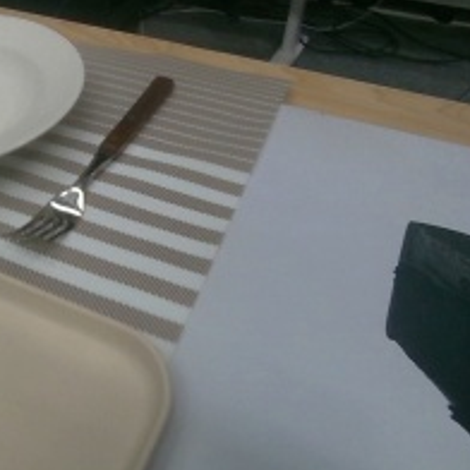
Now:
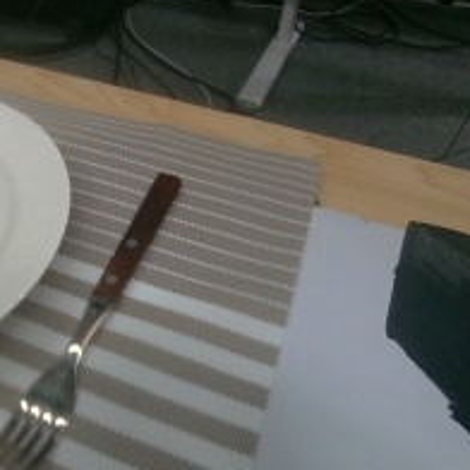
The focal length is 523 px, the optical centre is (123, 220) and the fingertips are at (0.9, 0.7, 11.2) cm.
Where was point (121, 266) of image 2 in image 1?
[123, 130]
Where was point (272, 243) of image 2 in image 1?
[244, 124]
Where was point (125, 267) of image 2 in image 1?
[126, 133]
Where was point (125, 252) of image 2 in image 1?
[126, 123]
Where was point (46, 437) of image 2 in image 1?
[61, 229]
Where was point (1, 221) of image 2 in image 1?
[27, 98]
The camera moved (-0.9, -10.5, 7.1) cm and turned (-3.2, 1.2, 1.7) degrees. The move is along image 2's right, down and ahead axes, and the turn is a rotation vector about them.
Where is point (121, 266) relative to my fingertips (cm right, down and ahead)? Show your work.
Match in image 1: (123, 130)
Lens distortion: small
Without the rotation = (123, 130) rotated by (3.2, -1.2, -1.7) degrees = (109, 100)
Disparity in y = 100 - 266 = -166 px
Pixels from centre = 100 - 220 = -120 px
Depth = (focal length * move down - pixels from centre * move ahead) / disparity = (523 * (-10.5) - (-120) * 7.1) / (-166) = (-5491.5 - (-852)) / (-166) = -4639.5 / (-166) = 27.9 cm
Right of the camera = (x - centre x) * depth / focal length = (121 - 123) * 27.9 / 523 = -0.1 cm
Down from the camera = (y - centre y) * depth / focal length = (266 - 220) * 27.9 / 523 = 2.5 cm
Offset = (right, down, depth) - fingertips = (-0.1, 2.5, 27.9) - (0.9, 0.7, 11.2) = (-1.0, 1.8, 16.7) cm
Would the fingertips close on that exact spot? no
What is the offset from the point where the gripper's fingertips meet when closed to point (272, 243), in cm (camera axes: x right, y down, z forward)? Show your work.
Match in image 1: (244, 124)
Lens distortion: small
Without the rotation = (244, 124) rotated by (3.2, -1.2, -1.7) degrees = (231, 91)
Disparity in y = 91 - 243 = -152 px
Pixels from centre = 91 - 220 = -129 px
Depth = (focal length * move down - pixels from centre * move ahead) / disparity = (523 * (-10.5) - (-129) * 7.1) / (-152) = (-5491.5 - (-915.9)) / (-152) = -4575.6 / (-152) = 30.1 cm
Right of the camera = (x - centre x) * depth / focal length = (272 - 123) * 30.1 / 523 = 8.6 cm
Down from the camera = (y - centre y) * depth / focal length = (243 - 220) * 30.1 / 523 = 1.3 cm
Offset = (right, down, depth) - fingertips = (8.6, 1.3, 30.1) - (0.9, 0.7, 11.2) = (7.7, 0.6, 18.9) cm
Would the fingertips close on that exact spot? no
